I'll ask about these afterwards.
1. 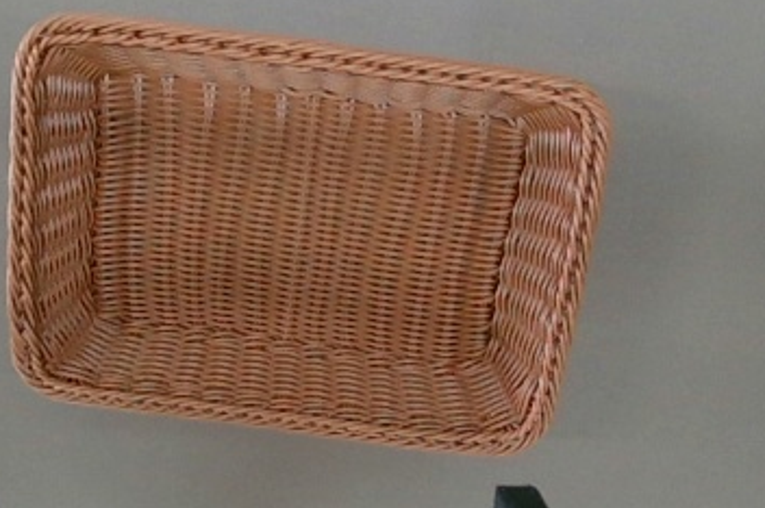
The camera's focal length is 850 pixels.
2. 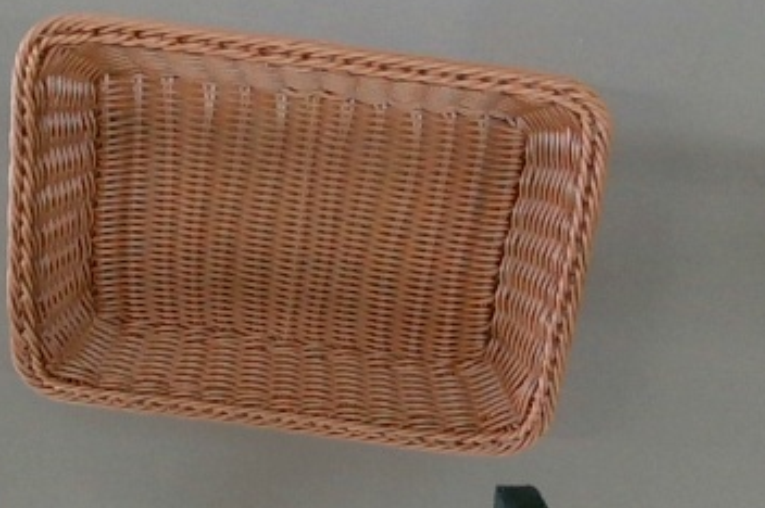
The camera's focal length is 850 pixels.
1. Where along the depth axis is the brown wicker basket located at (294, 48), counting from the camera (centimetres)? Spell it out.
forty-seven centimetres
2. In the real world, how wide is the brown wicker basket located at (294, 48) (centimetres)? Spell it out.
twenty-four centimetres
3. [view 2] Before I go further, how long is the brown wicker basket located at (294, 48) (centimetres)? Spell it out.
thirty-four centimetres
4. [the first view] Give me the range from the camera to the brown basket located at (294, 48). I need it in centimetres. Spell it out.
forty-seven centimetres
